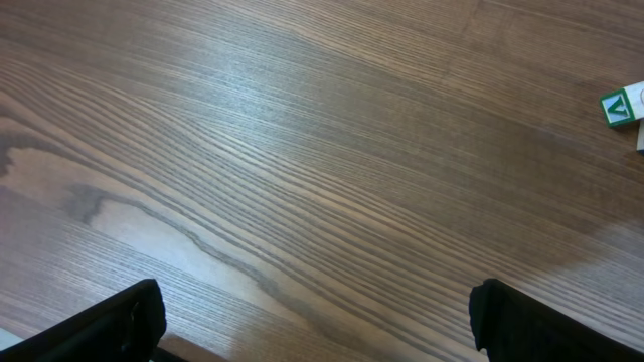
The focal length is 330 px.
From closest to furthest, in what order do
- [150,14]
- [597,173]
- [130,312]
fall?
1. [130,312]
2. [597,173]
3. [150,14]

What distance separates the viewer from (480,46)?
1.058ft

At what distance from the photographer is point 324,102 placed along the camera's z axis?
33.5 cm

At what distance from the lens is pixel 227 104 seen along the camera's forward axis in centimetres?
34.5

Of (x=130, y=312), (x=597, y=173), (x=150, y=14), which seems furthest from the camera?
(x=150, y=14)

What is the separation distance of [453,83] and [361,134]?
10.3 cm

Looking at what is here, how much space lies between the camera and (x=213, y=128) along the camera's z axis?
0.345 meters

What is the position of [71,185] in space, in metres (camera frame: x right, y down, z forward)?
(-0.279, 0.004, 0.358)

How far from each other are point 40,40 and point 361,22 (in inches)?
14.39

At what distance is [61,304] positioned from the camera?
353 millimetres

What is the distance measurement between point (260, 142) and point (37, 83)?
0.889 ft

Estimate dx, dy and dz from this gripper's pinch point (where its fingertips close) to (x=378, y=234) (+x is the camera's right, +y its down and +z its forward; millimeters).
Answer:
(56, 19, 228)

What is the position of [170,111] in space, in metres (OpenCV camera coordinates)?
(-0.165, -0.076, 0.351)

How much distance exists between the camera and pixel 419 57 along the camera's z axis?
1.076 ft

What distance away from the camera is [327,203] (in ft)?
1.082

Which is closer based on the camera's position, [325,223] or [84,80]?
[325,223]

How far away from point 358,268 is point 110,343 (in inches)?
10.58

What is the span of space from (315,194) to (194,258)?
144 mm

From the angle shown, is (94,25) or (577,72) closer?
(577,72)

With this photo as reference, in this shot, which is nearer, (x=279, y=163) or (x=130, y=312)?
(x=130, y=312)

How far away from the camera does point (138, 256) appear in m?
0.347

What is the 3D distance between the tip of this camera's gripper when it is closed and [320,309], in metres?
0.249

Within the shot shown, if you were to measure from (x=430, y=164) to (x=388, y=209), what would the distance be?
60 mm

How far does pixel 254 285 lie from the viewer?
33.3 centimetres

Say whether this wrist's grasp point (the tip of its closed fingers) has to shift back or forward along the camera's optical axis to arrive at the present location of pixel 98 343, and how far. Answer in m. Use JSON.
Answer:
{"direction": "back", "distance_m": 0.027}

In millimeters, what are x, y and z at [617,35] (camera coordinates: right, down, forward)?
(282, -140, 310)

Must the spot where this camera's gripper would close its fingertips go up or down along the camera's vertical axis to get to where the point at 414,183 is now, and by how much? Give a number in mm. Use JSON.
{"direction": "up", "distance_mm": 32}
